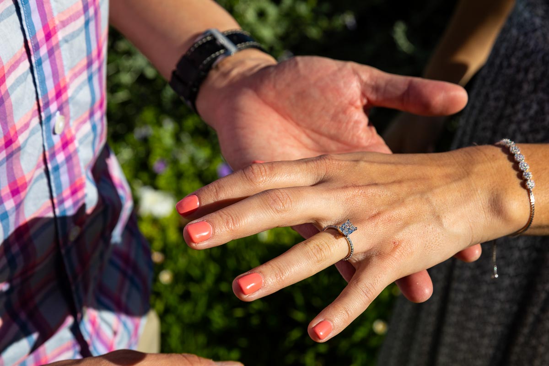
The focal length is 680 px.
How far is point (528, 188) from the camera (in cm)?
34.6
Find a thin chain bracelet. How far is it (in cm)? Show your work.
Location: (528, 187)
Edges: (496, 277), (514, 142)
Size in pixels = sqrt((514 - 496)^2 + (277 - 142)^2) = 136 px
True size: about 7.0 cm
Depth = focal length * true size / size in pixels = 680 * 7.0 / 136 = 35.0 cm
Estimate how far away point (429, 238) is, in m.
0.338
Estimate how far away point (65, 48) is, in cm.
33.3
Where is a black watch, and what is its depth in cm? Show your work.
Location: (207, 60)
Edges: (174, 89), (242, 30)
Size in pixels = sqrt((242 - 174)^2 + (89 - 30)^2) = 90 px
True size: about 5.6 cm
Depth = focal length * true size / size in pixels = 680 * 5.6 / 90 = 42.3 cm
